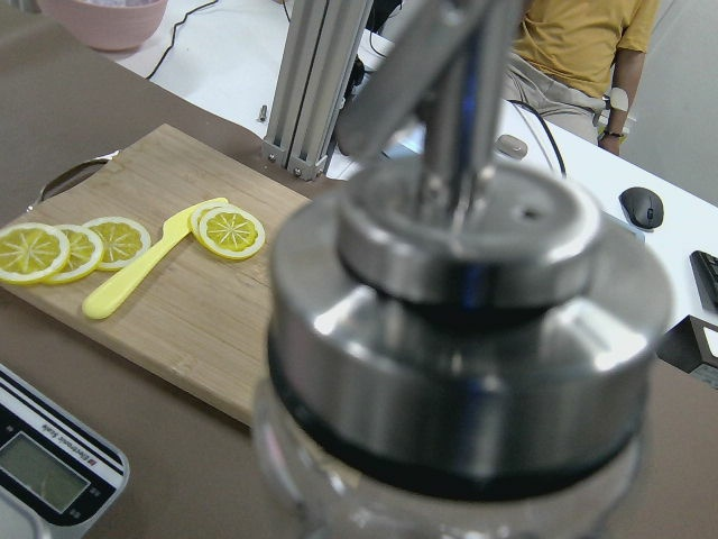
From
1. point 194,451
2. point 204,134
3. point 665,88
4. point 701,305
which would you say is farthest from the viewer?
point 665,88

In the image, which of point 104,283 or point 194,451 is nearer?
point 194,451

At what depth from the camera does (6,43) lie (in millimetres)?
581

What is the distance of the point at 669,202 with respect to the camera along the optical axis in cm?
102.8

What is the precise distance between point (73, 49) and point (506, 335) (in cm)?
63.4

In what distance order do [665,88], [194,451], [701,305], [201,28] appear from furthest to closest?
[665,88], [201,28], [701,305], [194,451]

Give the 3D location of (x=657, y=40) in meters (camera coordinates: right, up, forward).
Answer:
(1.125, 0.858, 1.953)

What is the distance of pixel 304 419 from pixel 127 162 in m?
0.375

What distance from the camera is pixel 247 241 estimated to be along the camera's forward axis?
0.461m

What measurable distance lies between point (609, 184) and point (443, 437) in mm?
963

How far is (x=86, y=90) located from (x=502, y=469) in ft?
1.902

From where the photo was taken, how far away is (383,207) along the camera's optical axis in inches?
8.53

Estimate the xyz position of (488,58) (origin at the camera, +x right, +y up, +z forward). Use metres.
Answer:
(0.040, 0.066, 0.163)

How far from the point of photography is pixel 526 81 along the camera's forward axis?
1641mm

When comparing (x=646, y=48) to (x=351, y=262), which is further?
(x=646, y=48)

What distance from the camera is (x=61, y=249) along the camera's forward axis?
1.294 ft

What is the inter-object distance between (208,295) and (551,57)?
5.173 ft

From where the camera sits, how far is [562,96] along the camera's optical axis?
1632 mm

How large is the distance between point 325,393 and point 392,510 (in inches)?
2.19

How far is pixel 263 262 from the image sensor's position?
0.459 m

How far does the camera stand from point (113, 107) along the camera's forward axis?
0.562m

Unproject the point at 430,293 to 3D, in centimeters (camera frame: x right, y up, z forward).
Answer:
(2.7, -1.0, 19.9)

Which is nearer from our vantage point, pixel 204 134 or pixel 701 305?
pixel 204 134
